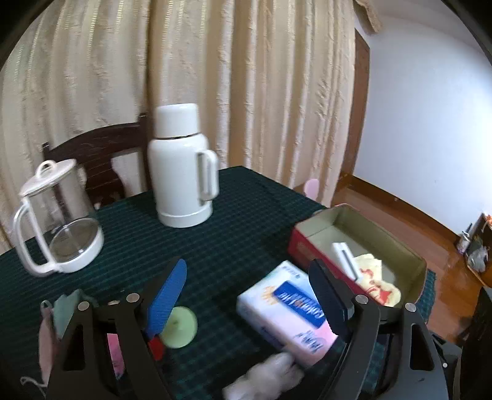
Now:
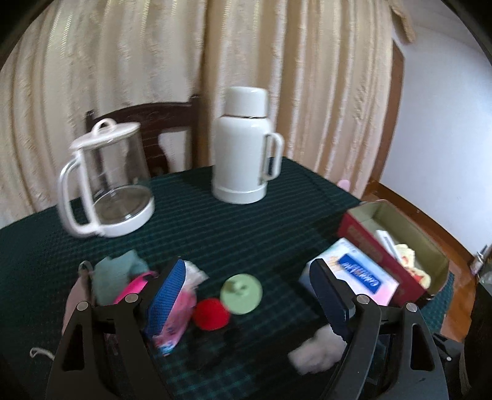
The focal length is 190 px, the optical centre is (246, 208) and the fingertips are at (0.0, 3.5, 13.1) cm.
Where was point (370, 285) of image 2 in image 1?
[314, 318]
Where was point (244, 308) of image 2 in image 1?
[179, 342]
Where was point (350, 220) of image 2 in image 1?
[298, 236]
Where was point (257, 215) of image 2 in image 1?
[201, 238]
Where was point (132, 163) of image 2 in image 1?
[76, 199]
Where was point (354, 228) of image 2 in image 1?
[304, 245]
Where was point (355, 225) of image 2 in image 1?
[304, 242]
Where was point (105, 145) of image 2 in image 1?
[47, 188]
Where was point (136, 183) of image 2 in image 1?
[86, 216]
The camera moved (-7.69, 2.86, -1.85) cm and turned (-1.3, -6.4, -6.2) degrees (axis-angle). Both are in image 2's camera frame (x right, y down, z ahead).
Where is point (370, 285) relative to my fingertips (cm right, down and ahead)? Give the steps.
Match in image 1: (314, 318)
Lens distortion: too large to triangulate
Estimated depth ≈ 19.2 cm
Right of the camera ≈ 16.0 cm
Down from the camera ≈ 10.0 cm
From the fingertips = (right, down, depth) − fingertips = (16.0, 10.0, 19.2) − (0.0, 3.5, 13.1) = (16.0, 6.5, 6.1) cm
Between the fingers? no
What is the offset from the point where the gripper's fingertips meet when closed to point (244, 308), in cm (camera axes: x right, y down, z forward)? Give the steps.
Match in image 1: (179, 342)
Lens distortion: too large to triangulate
Estimated depth ≈ 21.6 cm
Right of the camera ≈ -0.3 cm
Down from the camera ≈ 12.5 cm
From the fingertips = (right, down, depth) − fingertips = (-0.3, 12.5, 21.6) − (0.0, 3.5, 13.1) = (-0.3, 9.0, 8.5) cm
Between the fingers? no
